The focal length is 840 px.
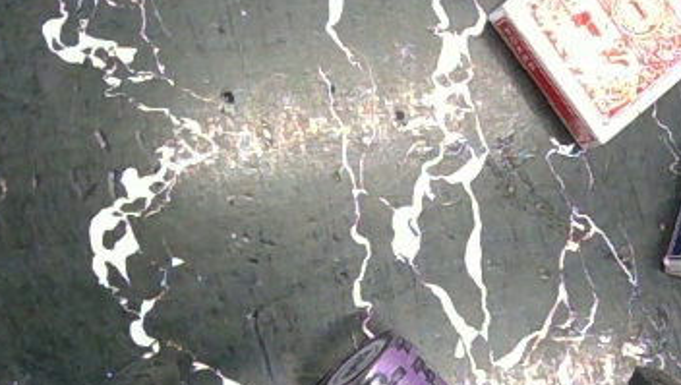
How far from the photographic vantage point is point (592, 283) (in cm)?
33.0

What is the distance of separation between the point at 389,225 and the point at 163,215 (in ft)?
0.271

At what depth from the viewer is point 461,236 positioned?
1.056ft

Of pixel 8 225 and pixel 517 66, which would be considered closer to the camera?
pixel 8 225

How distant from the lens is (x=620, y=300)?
0.331 meters

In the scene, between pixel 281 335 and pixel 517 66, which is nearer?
pixel 281 335

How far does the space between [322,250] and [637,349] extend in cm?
13.6

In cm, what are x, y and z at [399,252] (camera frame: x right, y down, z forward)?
(2.3, 2.3, 31.8)

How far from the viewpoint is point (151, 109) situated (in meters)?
0.307

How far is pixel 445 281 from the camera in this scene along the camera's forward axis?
1.048 ft

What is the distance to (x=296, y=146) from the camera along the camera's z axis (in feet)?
1.032

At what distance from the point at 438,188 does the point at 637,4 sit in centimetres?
10.4

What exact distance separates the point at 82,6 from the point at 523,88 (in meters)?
0.165

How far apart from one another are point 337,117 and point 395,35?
0.127 ft

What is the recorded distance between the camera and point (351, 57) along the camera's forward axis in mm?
321

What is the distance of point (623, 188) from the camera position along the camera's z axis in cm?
33.5

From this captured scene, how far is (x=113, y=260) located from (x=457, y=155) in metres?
0.133

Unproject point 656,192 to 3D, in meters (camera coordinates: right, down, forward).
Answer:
(0.131, 0.000, 0.337)

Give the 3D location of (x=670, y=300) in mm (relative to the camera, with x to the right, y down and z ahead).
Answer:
(137, 45, 335)

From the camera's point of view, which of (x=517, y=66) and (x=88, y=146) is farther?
(x=517, y=66)

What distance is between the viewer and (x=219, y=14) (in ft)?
1.030
